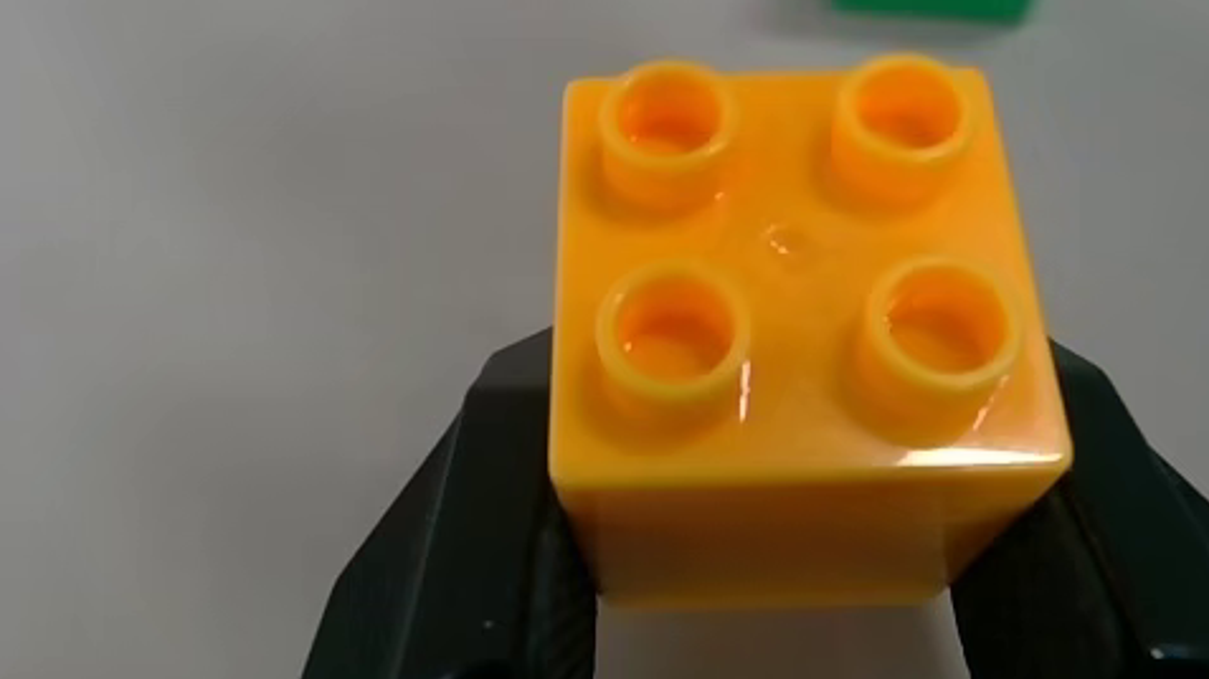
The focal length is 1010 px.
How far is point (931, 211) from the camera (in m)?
0.074
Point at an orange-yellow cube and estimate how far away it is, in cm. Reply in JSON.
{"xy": [807, 409], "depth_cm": 6.7}
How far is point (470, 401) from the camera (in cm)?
7.6
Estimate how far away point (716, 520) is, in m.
0.070
